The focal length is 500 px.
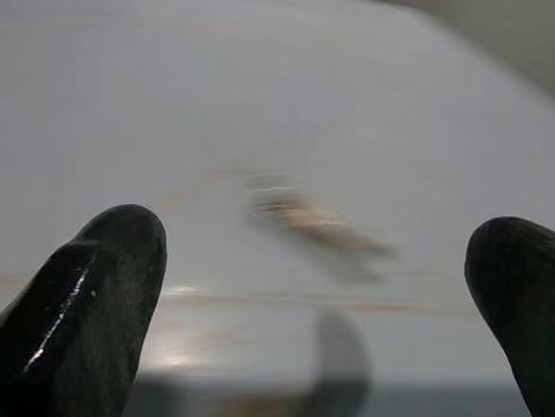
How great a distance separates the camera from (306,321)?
7.29 inches

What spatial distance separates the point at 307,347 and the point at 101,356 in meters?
0.113

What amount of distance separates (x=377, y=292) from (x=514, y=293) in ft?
0.384

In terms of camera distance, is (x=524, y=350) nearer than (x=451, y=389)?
Yes

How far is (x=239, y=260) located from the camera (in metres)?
0.208

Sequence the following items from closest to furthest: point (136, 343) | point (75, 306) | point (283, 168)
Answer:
point (75, 306) < point (136, 343) < point (283, 168)

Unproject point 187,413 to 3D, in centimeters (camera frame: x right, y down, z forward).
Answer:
(-2.7, 6.3, 15.4)

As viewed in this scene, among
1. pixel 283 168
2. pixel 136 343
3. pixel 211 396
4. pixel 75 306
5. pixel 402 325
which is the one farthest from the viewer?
pixel 283 168

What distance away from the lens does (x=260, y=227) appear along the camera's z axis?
22.9cm

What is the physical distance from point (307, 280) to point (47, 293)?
0.145m

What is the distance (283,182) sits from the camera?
0.270 metres

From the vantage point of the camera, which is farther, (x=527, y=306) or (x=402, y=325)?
(x=402, y=325)

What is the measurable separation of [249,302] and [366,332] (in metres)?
0.045

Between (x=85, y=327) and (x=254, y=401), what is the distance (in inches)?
4.11

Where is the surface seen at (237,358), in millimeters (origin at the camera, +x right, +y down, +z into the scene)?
(-13, 50, 167)

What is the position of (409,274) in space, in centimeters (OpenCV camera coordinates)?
(5.8, 2.8, 21.4)

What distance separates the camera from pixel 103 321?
0.234 feet

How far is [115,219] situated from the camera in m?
0.094

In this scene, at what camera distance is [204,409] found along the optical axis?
0.153 m

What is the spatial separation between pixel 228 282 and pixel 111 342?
12.3cm

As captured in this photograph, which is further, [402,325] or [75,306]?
[402,325]

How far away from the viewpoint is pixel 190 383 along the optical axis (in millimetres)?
155

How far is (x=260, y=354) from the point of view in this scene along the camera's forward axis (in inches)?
6.68
